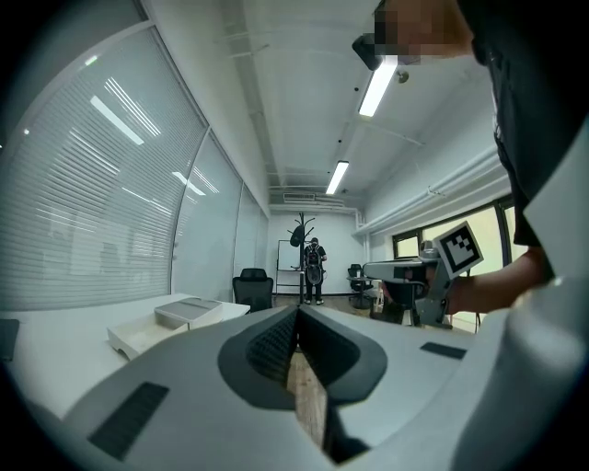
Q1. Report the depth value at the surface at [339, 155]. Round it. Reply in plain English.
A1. In camera coordinates, the surface at [339, 155] has a depth of 2.6 meters.

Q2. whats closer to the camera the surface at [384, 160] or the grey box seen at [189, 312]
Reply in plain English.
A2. Depth-wise, of the surface at [384, 160] and the grey box seen at [189, 312], the nearer is the grey box seen at [189, 312].

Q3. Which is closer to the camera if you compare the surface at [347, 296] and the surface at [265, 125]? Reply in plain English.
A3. Between the surface at [347, 296] and the surface at [265, 125], the one more in the foreground is the surface at [265, 125].

